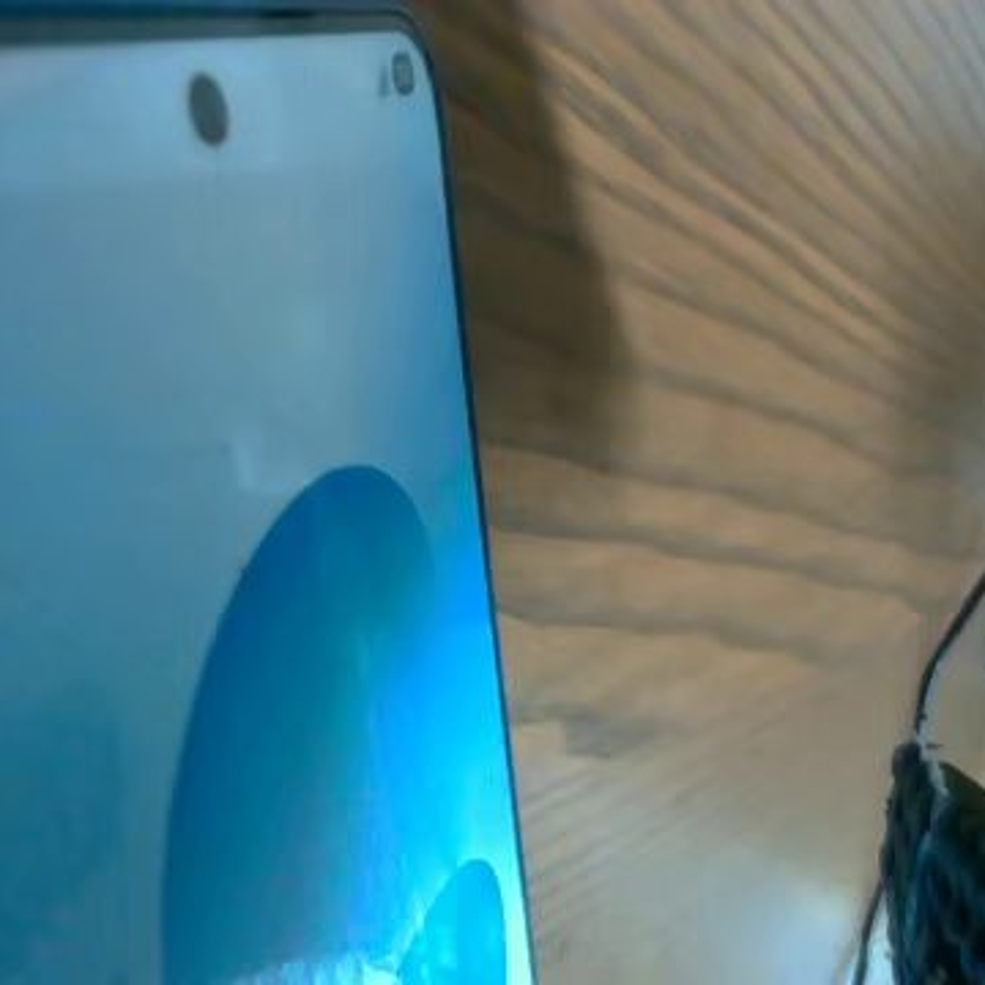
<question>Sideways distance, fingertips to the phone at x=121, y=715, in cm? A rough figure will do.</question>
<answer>left: 4</answer>
